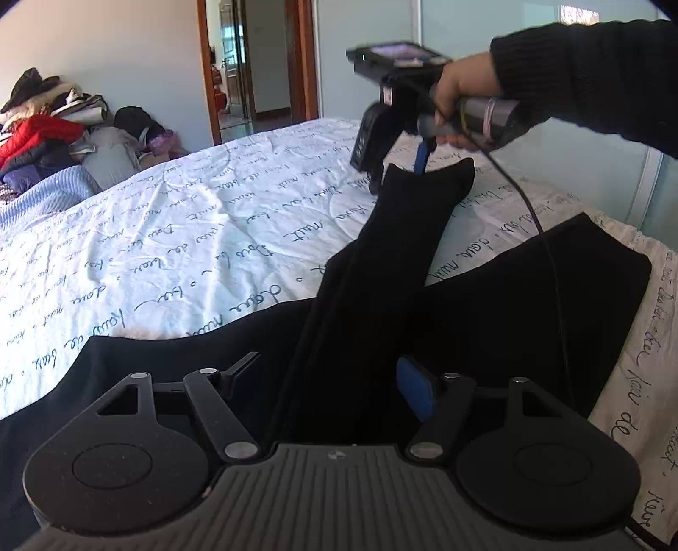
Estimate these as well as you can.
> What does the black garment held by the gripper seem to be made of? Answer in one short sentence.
It seems to be made of fabric.
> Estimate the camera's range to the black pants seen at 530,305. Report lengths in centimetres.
23 centimetres
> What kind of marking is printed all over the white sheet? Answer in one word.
Writing
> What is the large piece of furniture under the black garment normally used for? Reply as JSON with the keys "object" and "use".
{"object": "bed", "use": "sleeping"}
